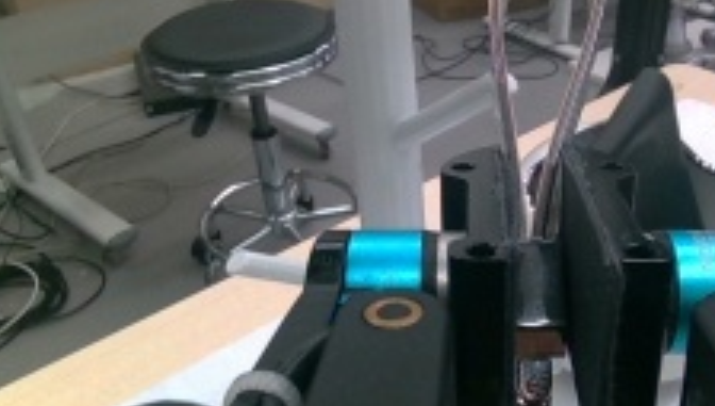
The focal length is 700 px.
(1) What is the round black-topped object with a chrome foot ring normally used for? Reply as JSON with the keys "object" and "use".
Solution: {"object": "stool", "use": "sitting on"}
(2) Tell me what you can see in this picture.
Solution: Black gripper parts with bright blue cylindrical sections are in front of a light wooden table edge, with a wheeled stool, pale metal supports and loose cables on a grey floor behind.
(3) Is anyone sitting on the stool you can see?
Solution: No, the stool is empty.
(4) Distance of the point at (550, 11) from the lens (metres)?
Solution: Roughly 2.34 metres from the viewpoint.
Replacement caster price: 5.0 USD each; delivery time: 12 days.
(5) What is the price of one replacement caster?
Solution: One replacement caster costs 5.0 USD.
